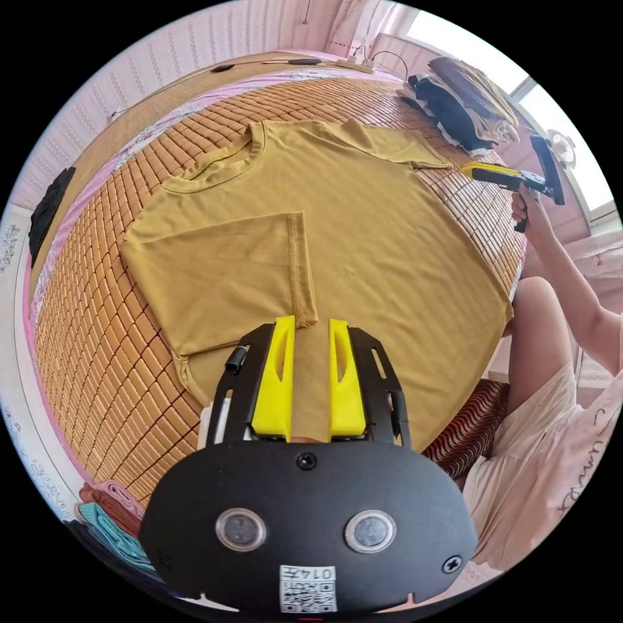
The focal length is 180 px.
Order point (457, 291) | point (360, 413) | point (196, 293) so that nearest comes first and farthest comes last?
point (360, 413)
point (196, 293)
point (457, 291)

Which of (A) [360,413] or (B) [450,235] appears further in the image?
(B) [450,235]

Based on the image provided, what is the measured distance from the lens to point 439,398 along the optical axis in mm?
208

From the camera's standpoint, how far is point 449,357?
0.214 meters

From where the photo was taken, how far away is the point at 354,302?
20.5 centimetres

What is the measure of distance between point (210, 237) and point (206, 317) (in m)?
0.099

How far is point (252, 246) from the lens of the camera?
7.85 inches

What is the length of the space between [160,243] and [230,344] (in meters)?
0.177

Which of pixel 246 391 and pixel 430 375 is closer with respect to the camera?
pixel 246 391

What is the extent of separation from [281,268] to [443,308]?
0.223m

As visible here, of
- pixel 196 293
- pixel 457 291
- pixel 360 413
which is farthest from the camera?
pixel 457 291

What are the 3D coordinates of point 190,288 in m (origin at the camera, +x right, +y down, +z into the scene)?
(-0.146, -0.035, 0.187)

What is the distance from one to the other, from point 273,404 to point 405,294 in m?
0.207

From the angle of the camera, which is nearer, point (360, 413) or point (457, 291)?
point (360, 413)

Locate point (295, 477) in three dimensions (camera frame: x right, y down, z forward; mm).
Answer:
(-5, 46, 41)

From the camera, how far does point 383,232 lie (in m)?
0.218

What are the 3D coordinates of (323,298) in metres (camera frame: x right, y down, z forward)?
(0.011, -0.021, 0.201)

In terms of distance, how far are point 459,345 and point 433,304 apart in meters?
0.079

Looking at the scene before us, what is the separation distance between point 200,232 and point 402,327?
0.282 meters

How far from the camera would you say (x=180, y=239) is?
189 millimetres

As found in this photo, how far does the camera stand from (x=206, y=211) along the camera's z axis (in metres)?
0.196

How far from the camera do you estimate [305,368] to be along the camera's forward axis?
0.193 meters

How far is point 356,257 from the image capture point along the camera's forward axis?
0.210 metres
